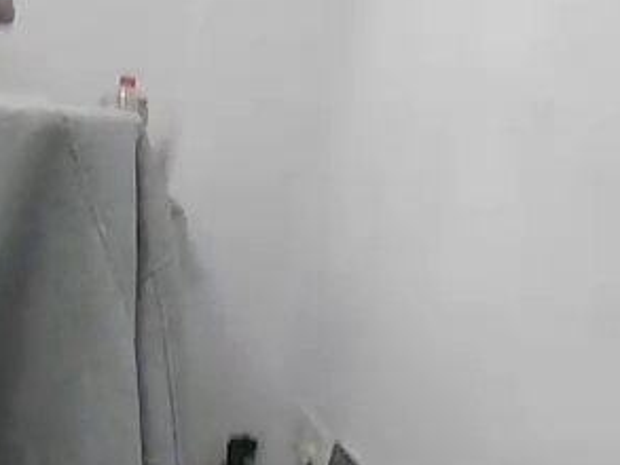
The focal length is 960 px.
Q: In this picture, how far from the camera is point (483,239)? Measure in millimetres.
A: That's 1561 millimetres.
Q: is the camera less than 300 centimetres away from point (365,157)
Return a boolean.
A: true
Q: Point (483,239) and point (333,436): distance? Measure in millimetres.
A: 658 millimetres or so.
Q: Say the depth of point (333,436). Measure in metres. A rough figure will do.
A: About 2.02 metres.
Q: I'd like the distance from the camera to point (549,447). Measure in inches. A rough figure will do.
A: It's 52 inches away.
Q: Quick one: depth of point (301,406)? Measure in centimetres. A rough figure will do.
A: Estimated at 222 centimetres.
